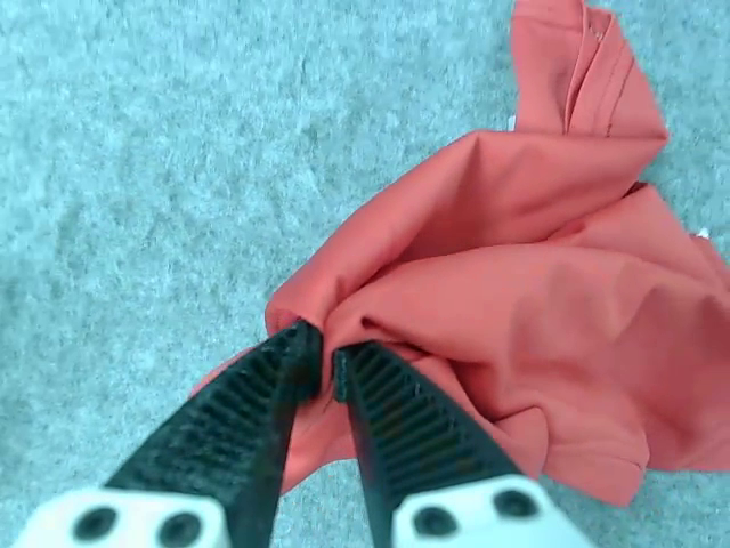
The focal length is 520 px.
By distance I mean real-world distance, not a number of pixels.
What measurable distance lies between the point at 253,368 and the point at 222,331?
0.476 ft

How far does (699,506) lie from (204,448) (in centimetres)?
26.8

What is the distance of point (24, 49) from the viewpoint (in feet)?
0.829

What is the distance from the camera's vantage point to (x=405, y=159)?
0.818 feet

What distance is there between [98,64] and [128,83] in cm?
1.7

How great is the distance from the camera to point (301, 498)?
0.249 metres

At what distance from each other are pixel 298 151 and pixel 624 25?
0.554 feet

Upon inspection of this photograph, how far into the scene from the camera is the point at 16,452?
251 mm

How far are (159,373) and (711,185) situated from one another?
0.933 ft

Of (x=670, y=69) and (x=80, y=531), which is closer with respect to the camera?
(x=80, y=531)

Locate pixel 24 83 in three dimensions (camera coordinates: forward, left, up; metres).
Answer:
(0.253, 0.163, 0.089)

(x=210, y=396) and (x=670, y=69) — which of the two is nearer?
(x=210, y=396)

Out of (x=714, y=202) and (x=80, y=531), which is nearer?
(x=80, y=531)

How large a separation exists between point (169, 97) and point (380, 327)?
0.176m

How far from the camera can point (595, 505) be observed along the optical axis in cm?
25.1

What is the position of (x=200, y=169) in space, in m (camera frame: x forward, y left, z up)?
(0.250, 0.076, 0.047)

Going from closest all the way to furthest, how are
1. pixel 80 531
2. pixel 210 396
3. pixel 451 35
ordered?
pixel 80 531, pixel 210 396, pixel 451 35

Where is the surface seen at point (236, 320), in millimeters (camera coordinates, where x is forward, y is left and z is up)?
(249, 59, -26)

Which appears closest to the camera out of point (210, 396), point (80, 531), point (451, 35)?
point (80, 531)

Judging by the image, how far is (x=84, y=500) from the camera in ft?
0.246

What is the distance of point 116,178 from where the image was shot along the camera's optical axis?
25.1 cm

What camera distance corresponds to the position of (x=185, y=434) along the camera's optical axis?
9.2 cm

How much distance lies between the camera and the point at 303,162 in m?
0.249
